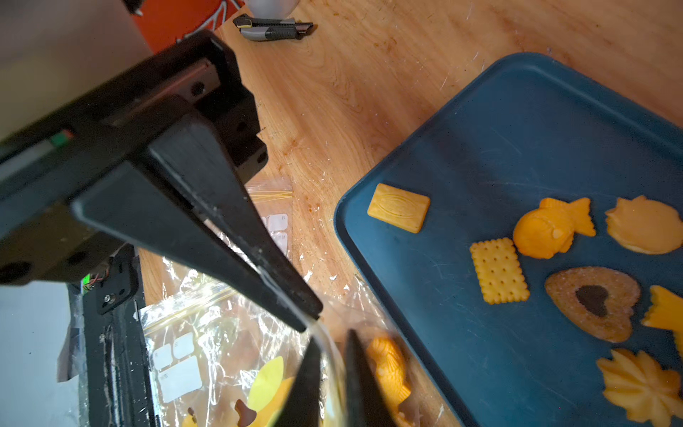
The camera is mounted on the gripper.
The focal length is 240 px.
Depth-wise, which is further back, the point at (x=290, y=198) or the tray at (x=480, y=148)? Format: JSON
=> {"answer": "point at (x=290, y=198)"}
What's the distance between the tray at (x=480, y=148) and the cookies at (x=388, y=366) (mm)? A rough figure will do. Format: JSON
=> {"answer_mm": 215}
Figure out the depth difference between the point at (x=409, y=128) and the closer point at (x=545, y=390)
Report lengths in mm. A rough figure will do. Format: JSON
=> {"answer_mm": 98}
